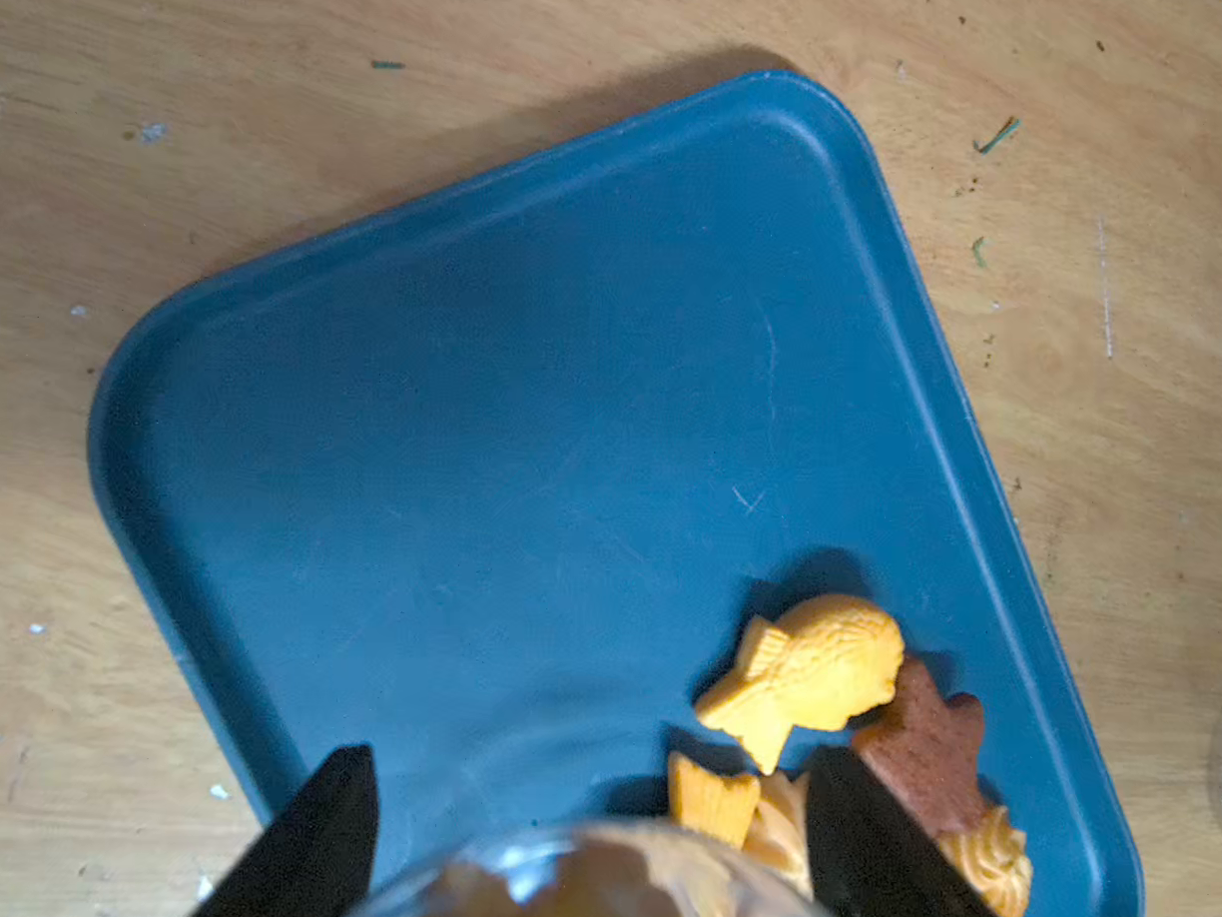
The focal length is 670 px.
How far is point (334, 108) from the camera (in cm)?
16.9
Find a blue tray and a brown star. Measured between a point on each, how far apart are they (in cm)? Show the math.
Blue tray: pixel (572, 413), depth ≈ 18.4 cm
Brown star: pixel (918, 746), depth ≈ 19.5 cm
Gap in the image plane ≈ 13.5 cm
Depth gap = 19.5 − 18.4 = 1.1 cm
Total distance = √(gap in the image plane² + depth gap²) = √(13.5² + 1.1²) = 13.5 cm
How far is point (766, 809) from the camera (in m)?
0.19
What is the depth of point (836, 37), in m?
0.23
